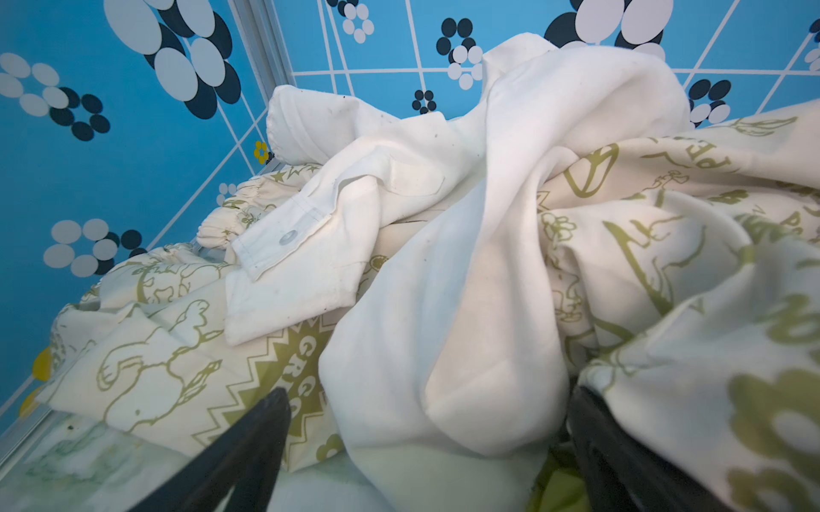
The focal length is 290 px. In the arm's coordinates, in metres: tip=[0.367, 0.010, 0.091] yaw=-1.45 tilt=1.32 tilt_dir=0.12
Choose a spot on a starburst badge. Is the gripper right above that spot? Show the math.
Starburst badge: pixel (284, 368)
Spot straight below the gripper: (425, 439)
Offset right in the picture ≈ -0.072 m
Offset up in the picture ≈ 0.033 m
Picture right, in the arm's axes = (cos(yaw), sin(yaw)) = (cos(-1.45), sin(-1.45)) = (0.121, -0.993)
Picture up, in the arm's axes = (-sin(yaw), cos(yaw)) = (0.993, 0.121)
Move = offset right × picture right + offset up × picture up = -0.072 × (0.121, -0.993) + 0.033 × (0.993, 0.121) = (0.024, 0.075) m
Goal = tip + move = (0.367, 0.010) + (0.024, 0.075) = (0.391, 0.085) m
Length of the move = √(0.024² + 0.075²) = 0.079 m
Lined up (within 0.02 m)? 0.079 ≥ 0.02, so no
